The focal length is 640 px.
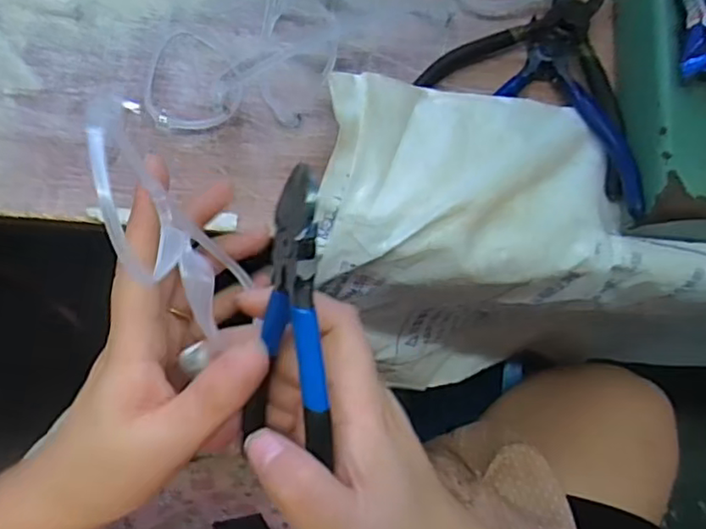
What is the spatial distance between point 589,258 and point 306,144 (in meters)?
0.164

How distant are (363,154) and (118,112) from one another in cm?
13.6

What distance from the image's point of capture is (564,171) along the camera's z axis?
0.359 meters

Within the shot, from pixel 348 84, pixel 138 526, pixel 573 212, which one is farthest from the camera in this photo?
pixel 138 526

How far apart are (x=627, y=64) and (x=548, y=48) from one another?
43 millimetres

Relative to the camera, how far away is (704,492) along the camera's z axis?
1.137 meters

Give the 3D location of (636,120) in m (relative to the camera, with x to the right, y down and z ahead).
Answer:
(0.147, -0.076, 0.357)

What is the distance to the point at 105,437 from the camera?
227 mm

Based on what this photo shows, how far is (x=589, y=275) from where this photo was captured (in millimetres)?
364

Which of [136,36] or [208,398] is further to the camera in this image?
[136,36]

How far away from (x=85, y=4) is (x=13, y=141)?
8.9cm

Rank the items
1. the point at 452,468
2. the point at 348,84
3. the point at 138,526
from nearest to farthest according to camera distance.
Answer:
the point at 348,84 < the point at 138,526 < the point at 452,468

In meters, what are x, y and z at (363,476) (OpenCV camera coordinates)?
(0.003, 0.072, 0.218)

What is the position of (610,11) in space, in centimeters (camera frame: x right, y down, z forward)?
(14.7, -14.6, 38.9)

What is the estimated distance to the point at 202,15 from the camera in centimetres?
35.4

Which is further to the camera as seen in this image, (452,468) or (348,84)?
(452,468)

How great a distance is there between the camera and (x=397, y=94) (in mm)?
334

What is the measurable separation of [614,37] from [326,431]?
29.6cm

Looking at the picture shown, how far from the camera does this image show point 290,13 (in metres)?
0.360

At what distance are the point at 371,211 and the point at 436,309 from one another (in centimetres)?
21.0

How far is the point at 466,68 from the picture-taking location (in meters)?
0.372

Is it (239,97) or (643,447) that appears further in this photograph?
(643,447)

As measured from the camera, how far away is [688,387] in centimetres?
118.5
